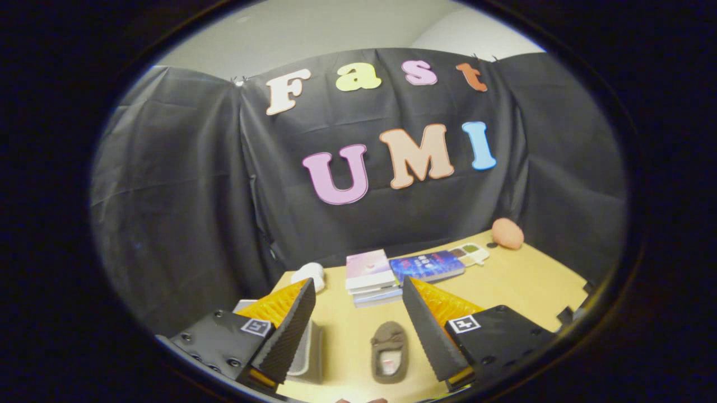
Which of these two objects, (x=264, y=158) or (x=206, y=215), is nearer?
(x=206, y=215)

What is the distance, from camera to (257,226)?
0.89 meters

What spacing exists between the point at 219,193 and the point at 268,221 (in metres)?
0.33

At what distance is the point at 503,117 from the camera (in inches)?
28.92

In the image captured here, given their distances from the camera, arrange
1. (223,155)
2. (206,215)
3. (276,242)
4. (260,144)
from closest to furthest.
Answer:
(206,215) < (223,155) < (260,144) < (276,242)

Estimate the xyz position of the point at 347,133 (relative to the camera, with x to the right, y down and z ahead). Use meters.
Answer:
(-0.077, -0.406, 0.795)

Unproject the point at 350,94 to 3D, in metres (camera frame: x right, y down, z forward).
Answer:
(-0.060, -0.641, 0.730)

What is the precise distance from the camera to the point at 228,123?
0.66 metres

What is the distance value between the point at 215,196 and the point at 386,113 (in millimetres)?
914

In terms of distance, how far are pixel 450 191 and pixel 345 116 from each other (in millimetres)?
681

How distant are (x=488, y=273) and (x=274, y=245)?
3.444ft

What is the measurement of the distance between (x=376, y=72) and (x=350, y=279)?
1.09 metres

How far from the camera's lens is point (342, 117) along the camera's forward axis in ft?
2.52

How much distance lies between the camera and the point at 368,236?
0.94 meters

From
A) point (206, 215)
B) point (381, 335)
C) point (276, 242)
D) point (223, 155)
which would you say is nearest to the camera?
point (381, 335)

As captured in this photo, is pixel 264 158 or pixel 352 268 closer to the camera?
pixel 352 268

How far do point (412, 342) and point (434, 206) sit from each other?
745 mm

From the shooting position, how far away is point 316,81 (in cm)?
70.0

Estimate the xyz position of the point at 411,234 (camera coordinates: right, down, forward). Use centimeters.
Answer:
(25.8, 15.8, 94.1)

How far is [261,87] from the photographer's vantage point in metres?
0.69

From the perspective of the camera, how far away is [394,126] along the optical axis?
788mm

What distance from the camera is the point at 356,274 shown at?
23.31 inches

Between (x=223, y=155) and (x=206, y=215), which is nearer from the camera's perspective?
(x=206, y=215)
